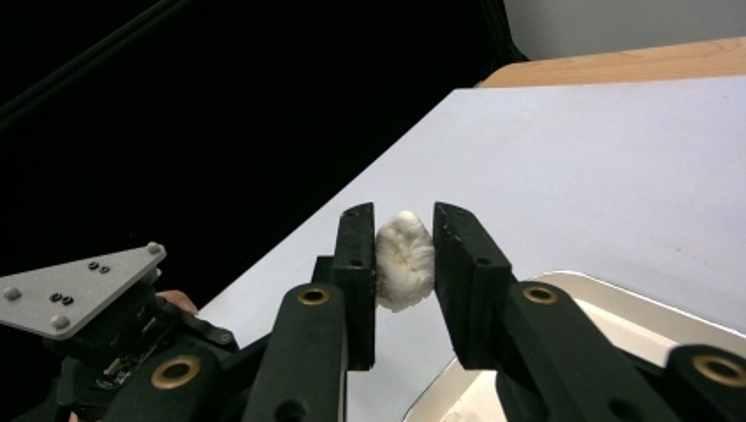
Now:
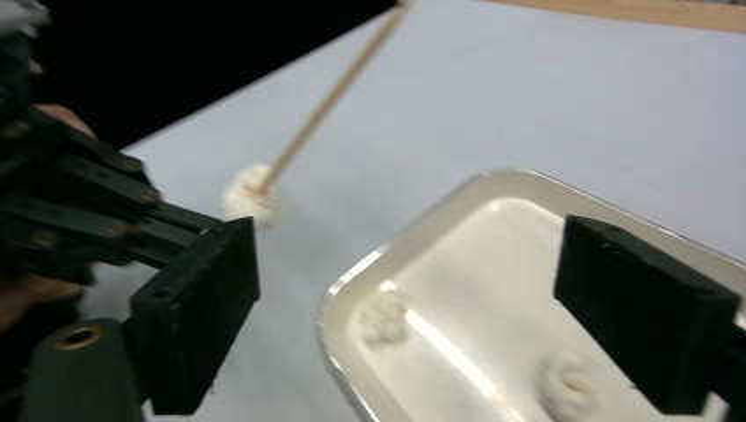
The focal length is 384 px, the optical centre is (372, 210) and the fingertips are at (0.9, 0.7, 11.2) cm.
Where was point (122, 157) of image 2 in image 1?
[220, 329]
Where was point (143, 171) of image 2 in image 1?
[234, 340]
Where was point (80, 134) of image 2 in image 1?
[188, 316]
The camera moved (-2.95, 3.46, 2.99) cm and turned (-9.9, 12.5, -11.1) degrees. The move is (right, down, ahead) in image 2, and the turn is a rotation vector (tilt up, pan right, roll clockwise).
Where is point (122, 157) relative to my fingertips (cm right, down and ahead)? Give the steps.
Same point in image 1: (220, 329)
Lens distortion: small
With the camera's turn undone = (220, 329) rotated by (9.9, -12.5, 11.1) degrees = (103, 227)
Parallax in y = 227 - 157 = 70 px
Pixels from centre = 227 - 210 = 17 px
Depth = (focal length * move down - pixels from centre * move ahead) / parallax = (384 * 3.46 - 17 * 2.99) / 70 = (1328.64 - 50.83) / 70 = 1277.81 / 70 = 18.3 cm
Right of the camera = (x - centre x) * depth / focal length = (122 - 372) * 18.3 / 384 = -11.9 cm
Down from the camera = (y - centre y) * depth / focal length = (157 - 210) * 18.3 / 384 = -2.5 cm
From the fingertips = (right, down, depth) - fingertips = (-11.9, -2.5, 18.3) - (0.9, 0.7, 11.2) = (-12.8, -3.2, 7.1) cm
Between the fingers? no
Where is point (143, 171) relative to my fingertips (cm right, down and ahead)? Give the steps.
Same point in image 1: (234, 340)
Lens distortion: small
With the camera's turn undone = (234, 340) rotated by (9.9, -12.5, 11.1) degrees = (119, 241)
Parallax in y = 241 - 171 = 70 px
Pixels from centre = 241 - 210 = 31 px
Depth = (focal length * move down - pixels from centre * move ahead) / parallax = (384 * 3.46 - 31 * 2.99) / 70 = (1328.64 - 92.69) / 70 = 1235.95 / 70 = 17.7 cm
Right of the camera = (x - centre x) * depth / focal length = (143 - 372) * 17.7 / 384 = -10.6 cm
Down from the camera = (y - centre y) * depth / focal length = (171 - 210) * 17.7 / 384 = -1.8 cm
From the fingertips = (right, down, depth) - fingertips = (-10.6, -1.8, 17.7) - (0.9, 0.7, 11.2) = (-11.5, -2.5, 6.5) cm
Between the fingers? no
